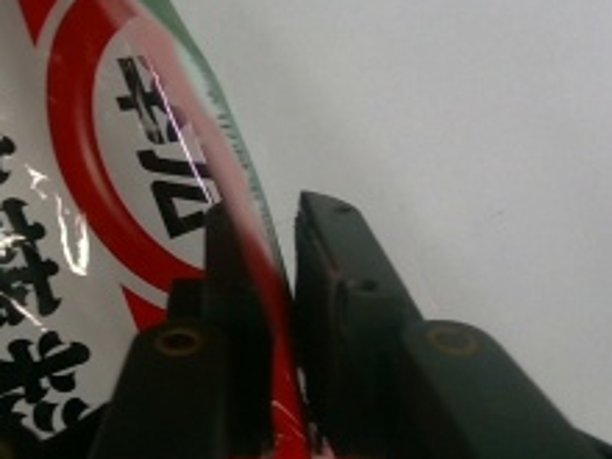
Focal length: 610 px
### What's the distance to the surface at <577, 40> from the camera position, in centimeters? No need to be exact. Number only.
15

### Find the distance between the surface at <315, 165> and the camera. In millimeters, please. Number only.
136

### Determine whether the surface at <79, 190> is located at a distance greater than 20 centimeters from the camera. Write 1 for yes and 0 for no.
0

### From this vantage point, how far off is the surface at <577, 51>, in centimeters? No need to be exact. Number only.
15

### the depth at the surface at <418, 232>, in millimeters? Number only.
140

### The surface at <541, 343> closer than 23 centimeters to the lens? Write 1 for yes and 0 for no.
1

